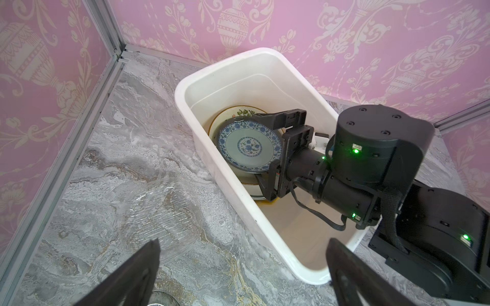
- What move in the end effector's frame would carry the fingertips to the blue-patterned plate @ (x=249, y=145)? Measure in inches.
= right by 0.7, down by 3.1, forward by 11.4
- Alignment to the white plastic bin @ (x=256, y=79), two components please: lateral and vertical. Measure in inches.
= right by 1.3, up by 1.9
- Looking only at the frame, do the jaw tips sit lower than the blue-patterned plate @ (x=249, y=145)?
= yes
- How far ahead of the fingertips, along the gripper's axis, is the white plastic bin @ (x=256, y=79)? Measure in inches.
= 13.4
